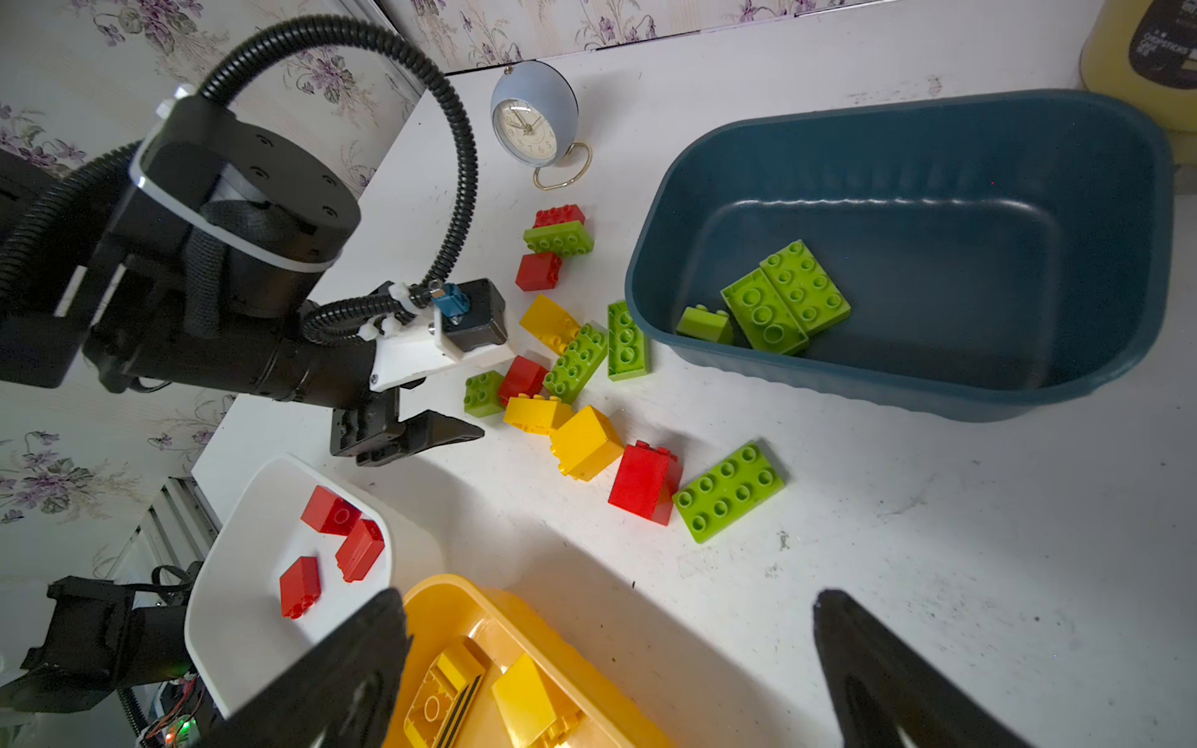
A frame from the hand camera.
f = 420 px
With the red lego near (650, 469) as the reference, the orange-yellow plastic tray near (451, 609) lies to the left in the picture.
Pushing the small round clock to the red lego near (650, 469) moves it, in depth from the camera, closer
The horizontal direction the green brick near (742, 481) must move in the image to reach the orange-yellow plastic tray near (451, 609) is left.
Moving the green brick near (742, 481) over to the small round clock requires a horizontal shift in the frame to the left.
The depth of the green brick near (742, 481) relative to the small round clock, from the camera's perspective: closer.
